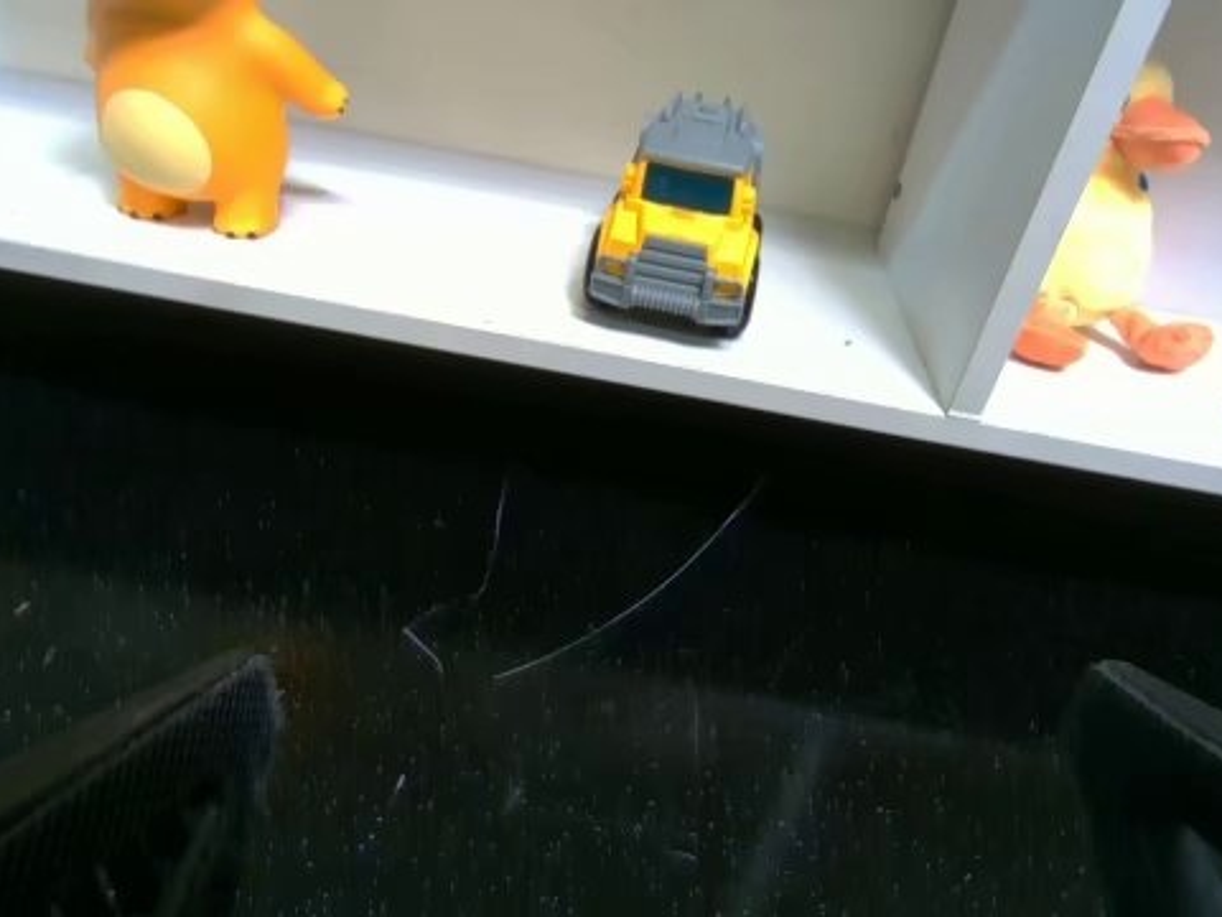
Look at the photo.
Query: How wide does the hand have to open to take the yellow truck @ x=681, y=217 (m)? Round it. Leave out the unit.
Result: 0.05
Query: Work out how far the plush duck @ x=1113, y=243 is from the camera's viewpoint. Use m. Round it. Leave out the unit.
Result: 0.34
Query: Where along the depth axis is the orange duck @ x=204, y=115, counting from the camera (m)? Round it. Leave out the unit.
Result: 0.29
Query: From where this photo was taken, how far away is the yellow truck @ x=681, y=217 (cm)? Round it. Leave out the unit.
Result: 28
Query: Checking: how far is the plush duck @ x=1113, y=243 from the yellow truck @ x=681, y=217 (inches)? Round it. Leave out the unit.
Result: 8
